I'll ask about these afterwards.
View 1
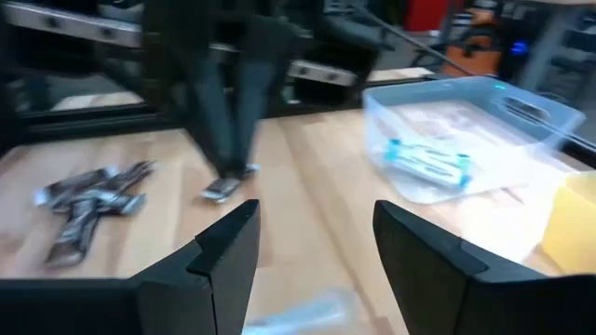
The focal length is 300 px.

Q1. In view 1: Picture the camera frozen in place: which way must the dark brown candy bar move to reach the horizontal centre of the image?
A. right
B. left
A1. A. right

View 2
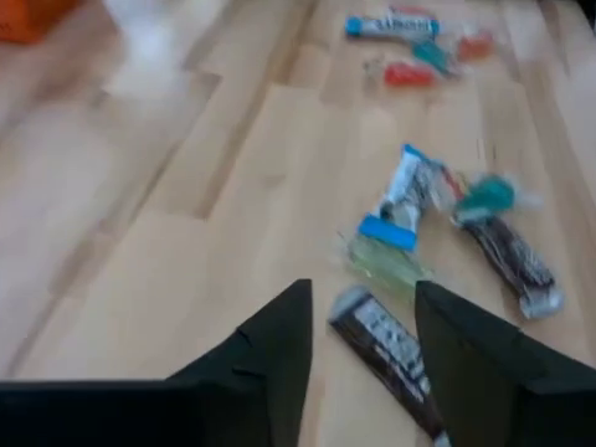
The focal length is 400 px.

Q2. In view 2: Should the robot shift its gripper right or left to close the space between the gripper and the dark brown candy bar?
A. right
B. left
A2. A. right

